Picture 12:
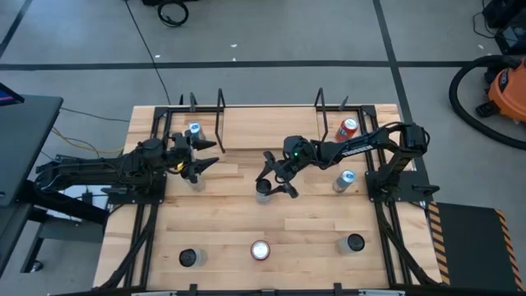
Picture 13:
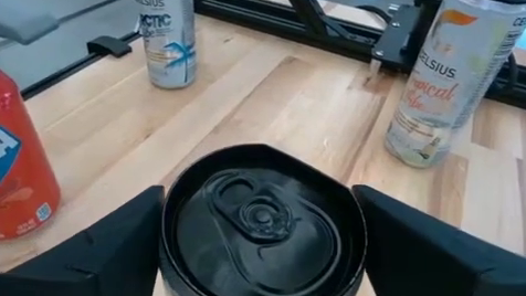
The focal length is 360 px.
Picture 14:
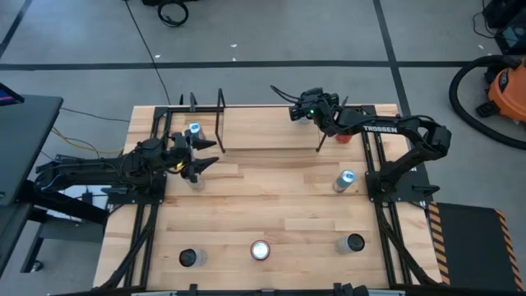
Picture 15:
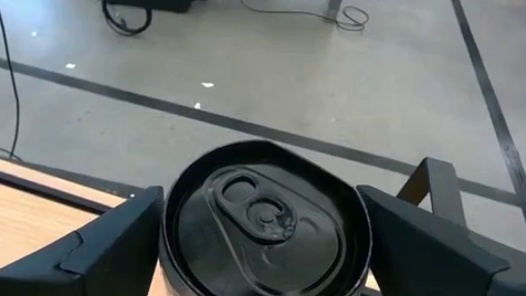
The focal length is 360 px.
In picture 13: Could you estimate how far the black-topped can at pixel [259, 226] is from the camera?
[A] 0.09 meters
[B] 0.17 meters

A

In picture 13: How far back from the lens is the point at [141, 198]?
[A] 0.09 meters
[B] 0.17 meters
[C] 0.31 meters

A

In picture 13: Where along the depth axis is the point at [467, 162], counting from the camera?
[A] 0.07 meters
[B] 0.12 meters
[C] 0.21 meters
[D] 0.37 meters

D

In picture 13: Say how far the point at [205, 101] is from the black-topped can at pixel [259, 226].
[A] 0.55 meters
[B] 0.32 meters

B

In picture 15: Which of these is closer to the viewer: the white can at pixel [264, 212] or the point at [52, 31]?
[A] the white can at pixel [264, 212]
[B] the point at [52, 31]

A

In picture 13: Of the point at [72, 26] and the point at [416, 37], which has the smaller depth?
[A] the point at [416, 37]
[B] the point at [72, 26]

A

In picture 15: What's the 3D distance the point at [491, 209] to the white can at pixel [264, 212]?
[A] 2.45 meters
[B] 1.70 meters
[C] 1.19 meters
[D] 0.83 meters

B

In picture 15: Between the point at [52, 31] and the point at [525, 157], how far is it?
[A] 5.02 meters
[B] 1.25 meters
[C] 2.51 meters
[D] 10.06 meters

C

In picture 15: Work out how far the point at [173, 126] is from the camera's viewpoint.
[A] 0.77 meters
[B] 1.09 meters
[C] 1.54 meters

C

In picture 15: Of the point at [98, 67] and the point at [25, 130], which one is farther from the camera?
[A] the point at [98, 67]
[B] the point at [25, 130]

A

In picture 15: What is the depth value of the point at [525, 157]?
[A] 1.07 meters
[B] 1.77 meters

B

